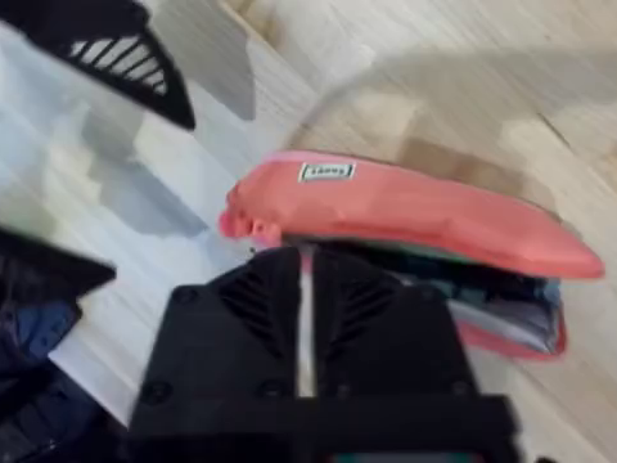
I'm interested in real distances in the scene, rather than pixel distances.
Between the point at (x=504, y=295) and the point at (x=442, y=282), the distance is 0.042 m.
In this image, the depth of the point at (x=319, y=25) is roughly 0.317 m.
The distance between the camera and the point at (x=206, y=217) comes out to 0.378 m.
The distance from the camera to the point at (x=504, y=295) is 0.319 m.
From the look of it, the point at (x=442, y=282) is 0.318 m from the camera.
